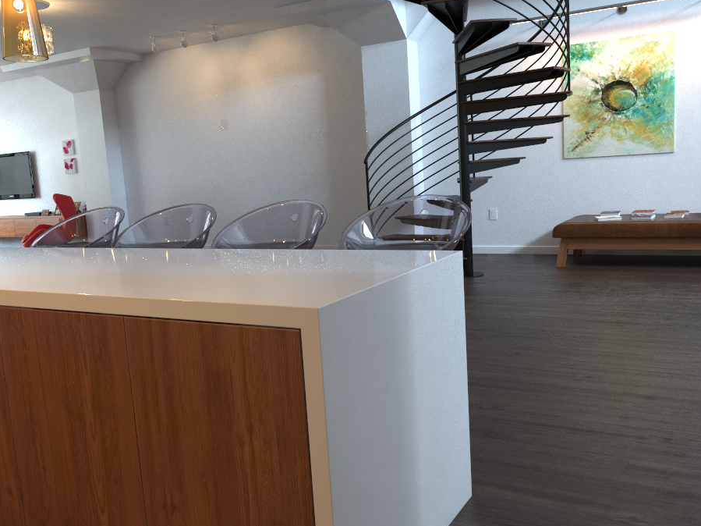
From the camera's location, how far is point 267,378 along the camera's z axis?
1.61m

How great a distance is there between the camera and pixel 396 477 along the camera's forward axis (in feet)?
6.14

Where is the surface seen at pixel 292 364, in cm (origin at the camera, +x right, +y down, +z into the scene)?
(-13, 23, 157)

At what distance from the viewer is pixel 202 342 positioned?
170 centimetres

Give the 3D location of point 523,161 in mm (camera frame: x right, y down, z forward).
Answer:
(1964, -1146, 7906)

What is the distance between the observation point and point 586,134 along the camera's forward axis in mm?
7517

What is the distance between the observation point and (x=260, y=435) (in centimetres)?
165

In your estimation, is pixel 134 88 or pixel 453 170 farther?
pixel 134 88

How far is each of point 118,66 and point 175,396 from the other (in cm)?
985

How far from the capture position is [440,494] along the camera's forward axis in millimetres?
2149

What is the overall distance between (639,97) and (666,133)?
46cm

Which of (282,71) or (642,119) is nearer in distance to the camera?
(642,119)

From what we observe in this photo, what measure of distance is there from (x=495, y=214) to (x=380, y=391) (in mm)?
6633

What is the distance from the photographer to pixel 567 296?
5.59m

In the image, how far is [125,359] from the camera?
1.84 m

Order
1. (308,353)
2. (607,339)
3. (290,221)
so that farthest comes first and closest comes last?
1. (607,339)
2. (290,221)
3. (308,353)

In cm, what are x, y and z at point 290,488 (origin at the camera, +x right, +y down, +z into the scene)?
(-14, 54, 163)

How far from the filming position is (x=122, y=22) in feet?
26.8

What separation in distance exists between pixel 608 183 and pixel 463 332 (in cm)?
582

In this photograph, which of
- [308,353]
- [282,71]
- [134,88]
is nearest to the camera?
[308,353]

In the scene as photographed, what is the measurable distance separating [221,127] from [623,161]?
214 inches

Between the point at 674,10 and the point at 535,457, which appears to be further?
the point at 674,10

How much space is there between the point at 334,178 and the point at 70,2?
3.71 m
